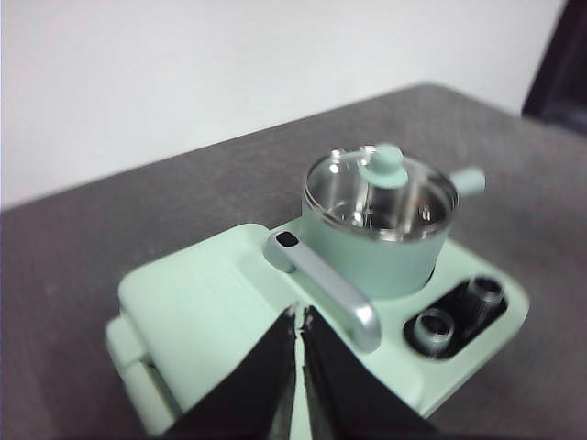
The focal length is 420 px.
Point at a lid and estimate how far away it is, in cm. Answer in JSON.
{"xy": [415, 192], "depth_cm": 47.4}
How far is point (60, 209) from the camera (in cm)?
60.7
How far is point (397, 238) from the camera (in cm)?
37.3
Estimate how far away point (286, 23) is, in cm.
74.5
